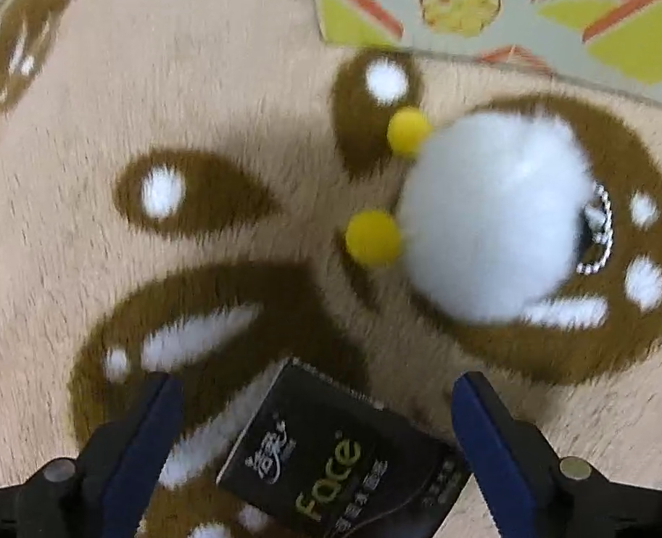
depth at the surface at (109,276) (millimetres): 147
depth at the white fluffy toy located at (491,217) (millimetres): 108
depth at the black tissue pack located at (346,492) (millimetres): 116
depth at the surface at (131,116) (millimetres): 159
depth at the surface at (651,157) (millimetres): 145
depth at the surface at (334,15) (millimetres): 141
